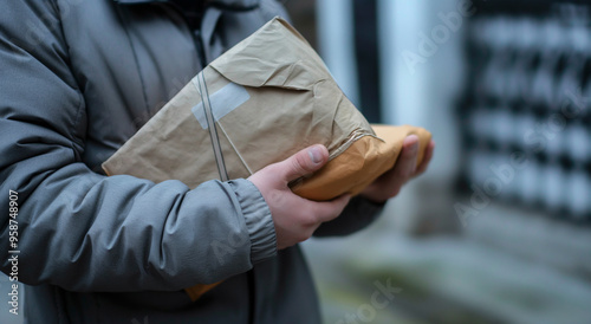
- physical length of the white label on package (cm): 7.0
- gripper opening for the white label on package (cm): 3.0
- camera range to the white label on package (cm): 106.6
